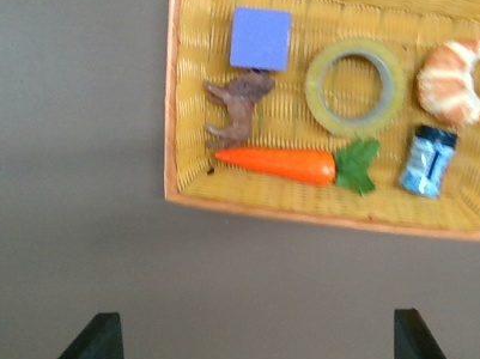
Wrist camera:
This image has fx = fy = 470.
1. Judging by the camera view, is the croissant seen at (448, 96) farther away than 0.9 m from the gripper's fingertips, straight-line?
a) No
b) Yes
a)
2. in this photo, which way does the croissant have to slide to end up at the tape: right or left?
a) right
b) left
b)
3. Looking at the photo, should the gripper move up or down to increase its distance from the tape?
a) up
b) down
b)
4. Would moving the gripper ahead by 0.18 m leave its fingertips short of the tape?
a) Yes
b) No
a)
